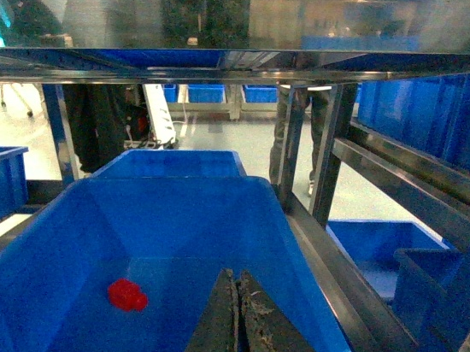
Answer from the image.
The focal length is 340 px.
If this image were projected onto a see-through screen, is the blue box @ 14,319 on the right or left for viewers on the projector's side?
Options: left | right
left
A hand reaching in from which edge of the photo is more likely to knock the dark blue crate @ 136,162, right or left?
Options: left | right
left
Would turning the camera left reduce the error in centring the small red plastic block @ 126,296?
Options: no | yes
yes
